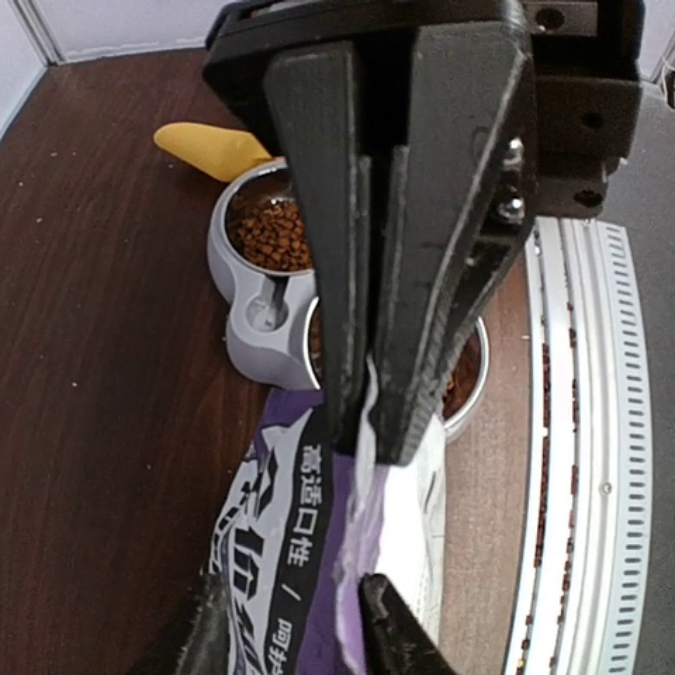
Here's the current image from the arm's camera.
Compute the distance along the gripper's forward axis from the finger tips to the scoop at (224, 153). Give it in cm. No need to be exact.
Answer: Approximately 42 centimetres
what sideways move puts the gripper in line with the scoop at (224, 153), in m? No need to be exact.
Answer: Left: 0.07 metres
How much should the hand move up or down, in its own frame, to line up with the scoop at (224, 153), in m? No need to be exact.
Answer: Up: 0.08 metres
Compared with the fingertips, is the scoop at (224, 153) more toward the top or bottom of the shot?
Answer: Top
